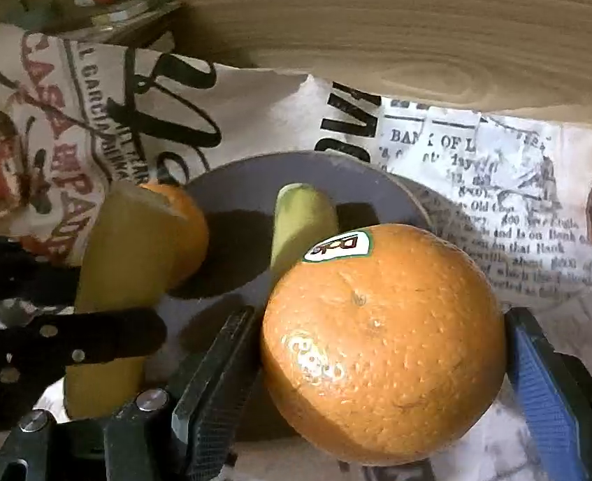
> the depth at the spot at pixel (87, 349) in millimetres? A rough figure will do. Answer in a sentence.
The camera is separated from the spot at pixel (87, 349) by 138 mm.
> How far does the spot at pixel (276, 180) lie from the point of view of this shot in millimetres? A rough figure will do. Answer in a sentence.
Seen from the camera, the spot at pixel (276, 180) lies at a depth of 290 mm.
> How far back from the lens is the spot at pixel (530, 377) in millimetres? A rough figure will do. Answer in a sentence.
The depth of the spot at pixel (530, 377) is 84 mm.
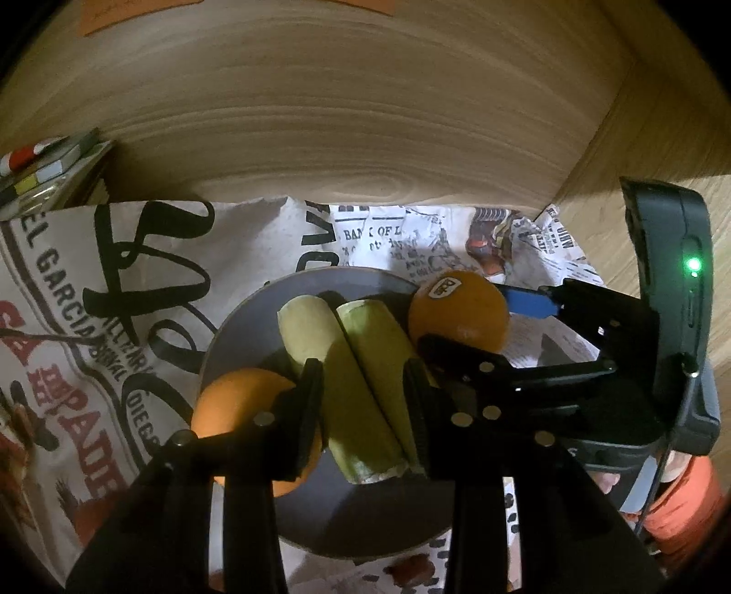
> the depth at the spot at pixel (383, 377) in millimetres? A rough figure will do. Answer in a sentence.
The camera is separated from the spot at pixel (383, 377) by 151 mm.
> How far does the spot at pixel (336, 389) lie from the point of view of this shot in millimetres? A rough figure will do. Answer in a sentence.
Seen from the camera, the spot at pixel (336, 389) lies at a depth of 137 mm.
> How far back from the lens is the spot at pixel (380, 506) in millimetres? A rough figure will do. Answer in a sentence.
The depth of the spot at pixel (380, 506) is 126 mm.
